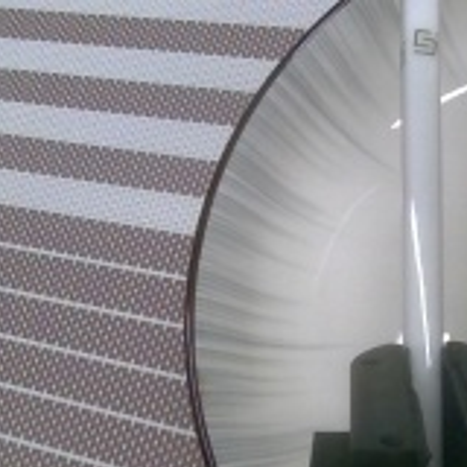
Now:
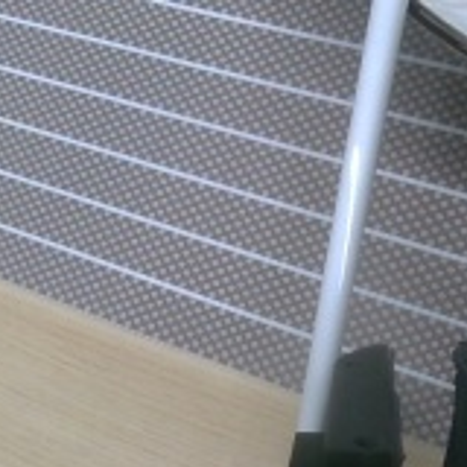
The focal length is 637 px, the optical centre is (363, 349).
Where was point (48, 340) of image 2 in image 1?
out of view
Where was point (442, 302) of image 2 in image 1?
out of view
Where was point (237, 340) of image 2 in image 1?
out of view
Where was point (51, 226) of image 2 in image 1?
out of view
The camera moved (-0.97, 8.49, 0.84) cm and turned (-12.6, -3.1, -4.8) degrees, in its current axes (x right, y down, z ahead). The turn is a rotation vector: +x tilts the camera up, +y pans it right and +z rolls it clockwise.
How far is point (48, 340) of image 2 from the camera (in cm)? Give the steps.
Same point in image 1: out of view, so can't triangulate
Estimated depth ~ 15.3 cm
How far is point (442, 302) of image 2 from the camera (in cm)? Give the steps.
Same point in image 1: out of view, so can't triangulate
Estimated depth ~ 13.2 cm
